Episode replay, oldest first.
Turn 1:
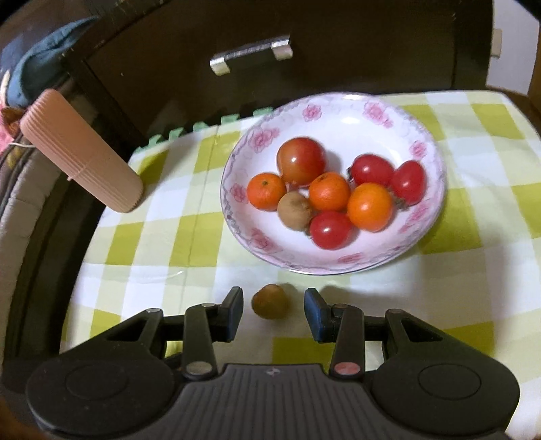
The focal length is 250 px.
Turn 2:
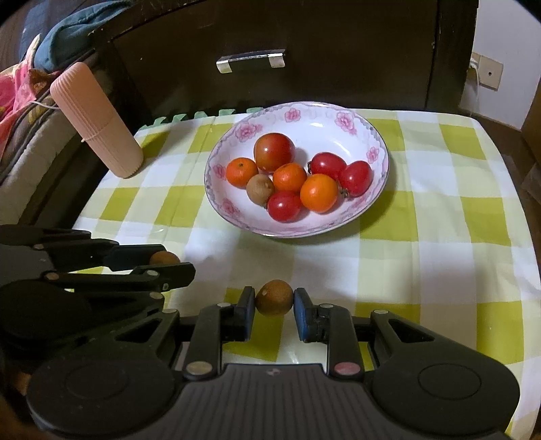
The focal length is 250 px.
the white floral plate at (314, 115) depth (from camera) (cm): 27
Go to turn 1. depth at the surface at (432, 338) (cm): 6
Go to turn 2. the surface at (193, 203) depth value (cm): 27
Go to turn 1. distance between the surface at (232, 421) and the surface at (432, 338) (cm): 6
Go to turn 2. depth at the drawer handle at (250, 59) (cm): 25
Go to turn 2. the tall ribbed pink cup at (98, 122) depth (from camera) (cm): 23
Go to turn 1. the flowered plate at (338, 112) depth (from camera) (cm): 22
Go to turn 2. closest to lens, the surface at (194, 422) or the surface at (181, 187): surface at (194, 422)
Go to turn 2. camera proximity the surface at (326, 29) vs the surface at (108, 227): surface at (326, 29)
